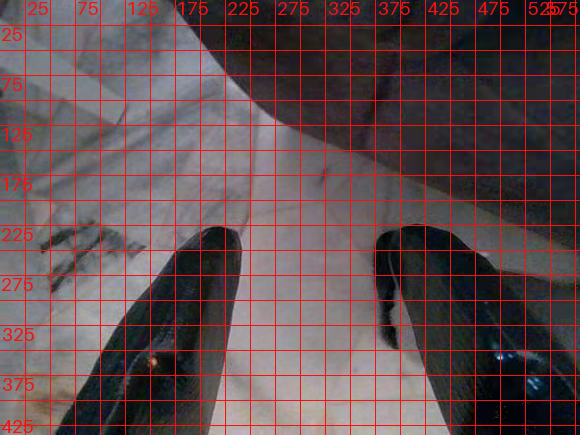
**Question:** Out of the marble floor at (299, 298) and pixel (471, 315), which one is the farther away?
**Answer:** The marble floor at (299, 298).

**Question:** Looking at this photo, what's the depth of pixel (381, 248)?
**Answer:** ~622 millimetres.

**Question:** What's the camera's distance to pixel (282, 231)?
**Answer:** ~646 millimetres.

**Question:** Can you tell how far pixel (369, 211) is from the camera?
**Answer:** ~628 millimetres.

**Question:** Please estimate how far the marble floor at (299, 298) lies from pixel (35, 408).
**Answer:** ~532 millimetres.

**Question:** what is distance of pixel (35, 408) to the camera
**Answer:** ~676 millimetres.

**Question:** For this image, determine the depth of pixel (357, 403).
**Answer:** ~608 millimetres.

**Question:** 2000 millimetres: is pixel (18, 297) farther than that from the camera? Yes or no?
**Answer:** No.

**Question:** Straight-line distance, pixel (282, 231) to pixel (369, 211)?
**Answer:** ~153 millimetres.

